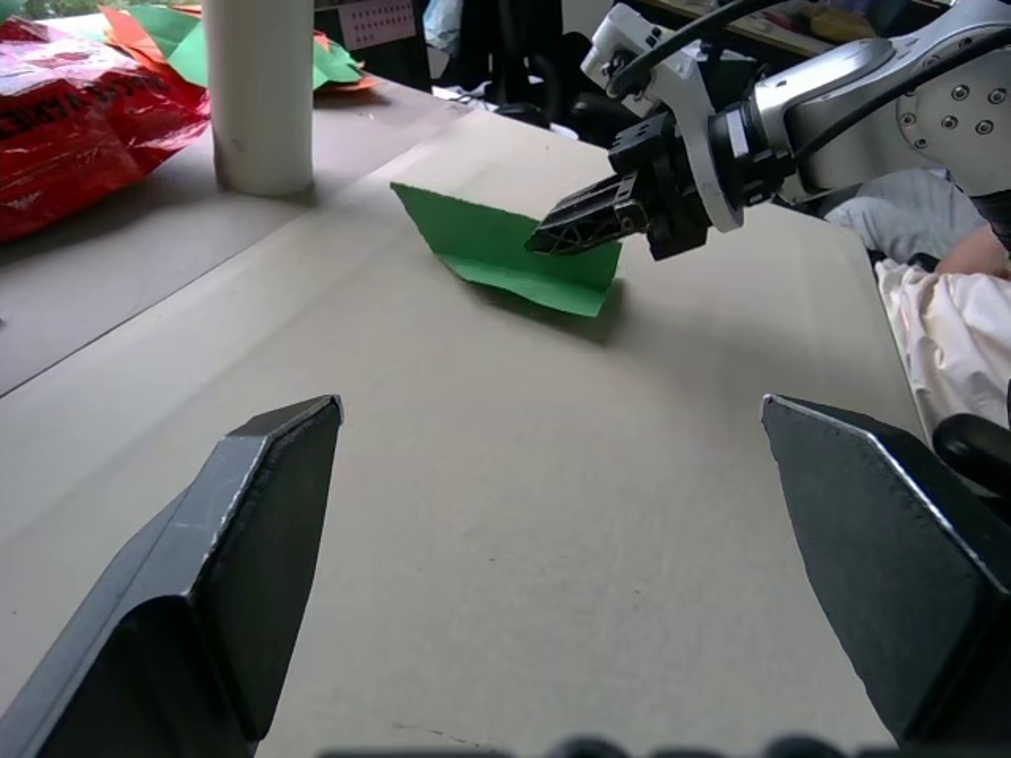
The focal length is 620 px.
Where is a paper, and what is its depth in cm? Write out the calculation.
Position in the image: (479, 240)
Opposite edges: (417, 226), (610, 283)
Apparent size = √((610 − 417)² + (283 − 226)²) = 201 px
Real size ≈ 12.1 cm
Distance = focal length × real size / apparent size = 620 × 12.1 / 201 = 37.3 cm
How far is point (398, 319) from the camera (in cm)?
33.5
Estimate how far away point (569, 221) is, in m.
0.336
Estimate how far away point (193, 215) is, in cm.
38.2
